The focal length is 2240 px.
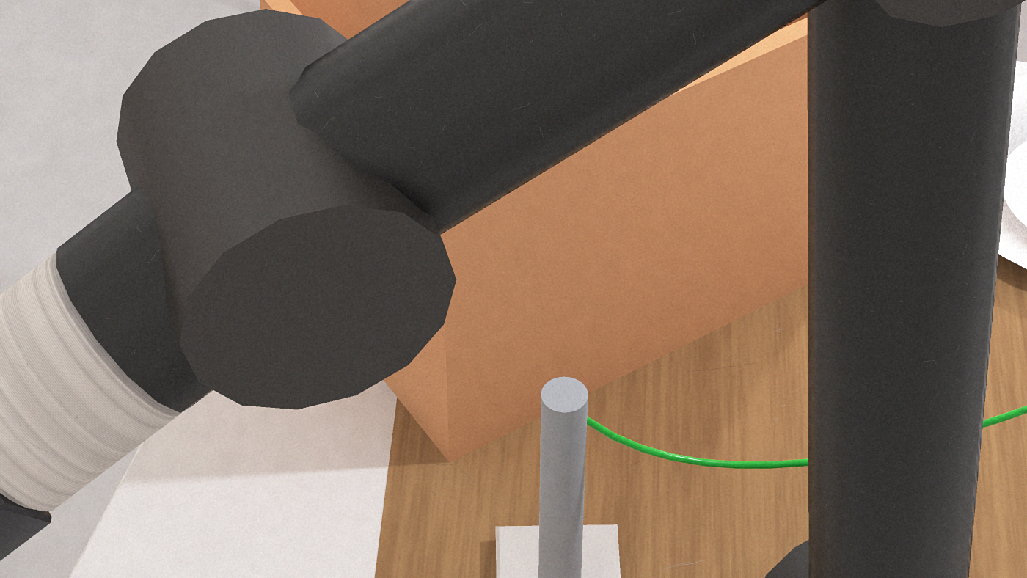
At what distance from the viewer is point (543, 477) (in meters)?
1.162

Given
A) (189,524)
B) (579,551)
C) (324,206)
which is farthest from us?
(189,524)

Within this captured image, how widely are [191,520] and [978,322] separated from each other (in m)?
0.587

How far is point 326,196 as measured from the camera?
2.341 ft

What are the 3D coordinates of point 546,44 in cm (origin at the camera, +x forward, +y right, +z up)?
(71.1, 1.1, 7.8)

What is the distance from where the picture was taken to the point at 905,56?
74.3 centimetres

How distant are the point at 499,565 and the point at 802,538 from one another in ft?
0.584

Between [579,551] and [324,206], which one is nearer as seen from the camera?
[324,206]

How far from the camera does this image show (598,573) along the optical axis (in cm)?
126.0

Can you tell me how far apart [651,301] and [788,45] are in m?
0.183

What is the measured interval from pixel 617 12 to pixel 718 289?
68.6cm

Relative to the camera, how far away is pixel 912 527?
3.094 feet

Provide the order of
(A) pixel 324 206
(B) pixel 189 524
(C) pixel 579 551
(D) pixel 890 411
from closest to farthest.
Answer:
(A) pixel 324 206 → (D) pixel 890 411 → (C) pixel 579 551 → (B) pixel 189 524

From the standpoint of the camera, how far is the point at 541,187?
3.990ft

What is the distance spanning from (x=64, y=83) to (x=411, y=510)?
1.377 meters

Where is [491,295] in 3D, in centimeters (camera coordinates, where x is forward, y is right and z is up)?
(125.3, -1.3, -0.4)

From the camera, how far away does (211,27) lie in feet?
2.526

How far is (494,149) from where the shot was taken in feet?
2.387

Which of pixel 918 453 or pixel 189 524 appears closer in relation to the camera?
pixel 918 453

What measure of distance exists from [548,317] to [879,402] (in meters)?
0.434

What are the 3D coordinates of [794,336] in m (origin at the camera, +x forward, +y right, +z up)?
(1.404, 0.176, -0.030)

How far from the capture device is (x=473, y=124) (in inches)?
28.40
